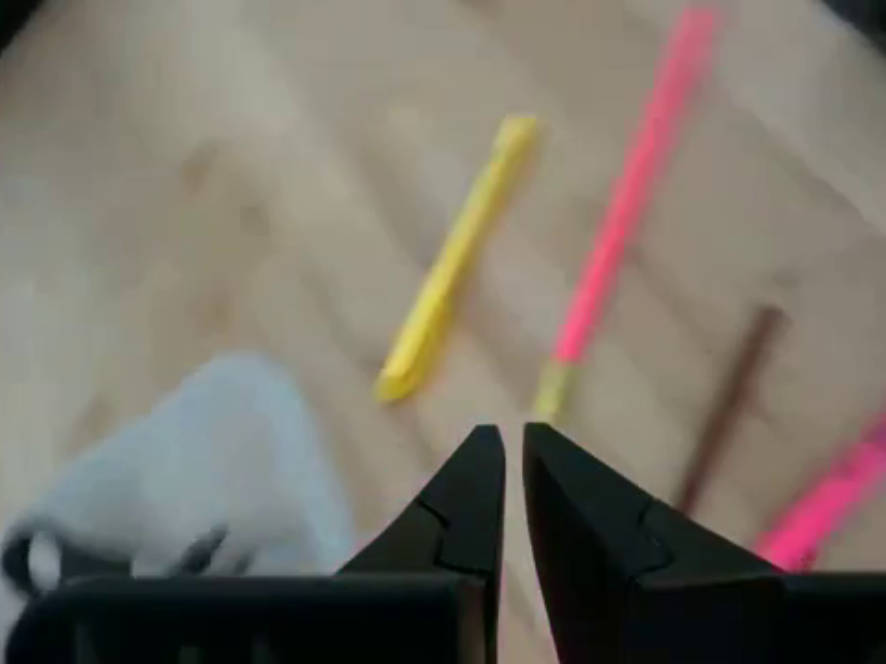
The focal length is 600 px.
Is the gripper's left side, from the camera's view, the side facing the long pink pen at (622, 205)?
No

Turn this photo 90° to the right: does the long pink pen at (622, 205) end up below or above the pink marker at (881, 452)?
Above

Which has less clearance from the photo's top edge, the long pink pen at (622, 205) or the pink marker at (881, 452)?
The long pink pen

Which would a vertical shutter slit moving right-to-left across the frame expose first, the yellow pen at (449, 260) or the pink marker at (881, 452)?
The pink marker

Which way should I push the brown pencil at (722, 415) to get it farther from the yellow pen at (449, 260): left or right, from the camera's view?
Right

